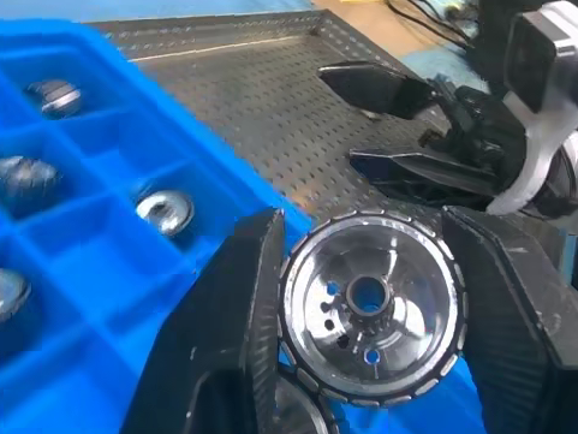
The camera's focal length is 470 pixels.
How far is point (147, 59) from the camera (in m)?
0.42
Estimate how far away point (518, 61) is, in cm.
24.7
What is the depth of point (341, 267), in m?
0.10
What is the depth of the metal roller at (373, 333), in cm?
8.9
